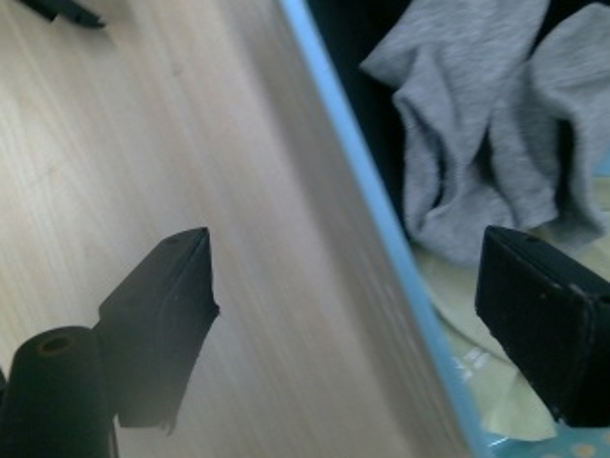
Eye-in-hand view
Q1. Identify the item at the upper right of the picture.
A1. A crumpled grey cloth item

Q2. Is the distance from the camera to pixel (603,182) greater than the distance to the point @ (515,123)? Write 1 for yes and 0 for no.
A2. 1

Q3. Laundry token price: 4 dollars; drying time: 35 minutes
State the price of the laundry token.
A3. The laundry token costs 4 dollars.

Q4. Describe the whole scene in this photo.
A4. A black two-jawed gripper is held over a light wood-grain surface, with a blue-edged strip running diagonally across the view. To the right of the strip are a crumpled grey cloth item and some pale yellowish material. The picture is somewhat blurry.

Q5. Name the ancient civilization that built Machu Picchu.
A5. Machu Picchu was built by the Inca civilization.

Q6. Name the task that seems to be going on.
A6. Handling cloth items, possibly sorting laundry

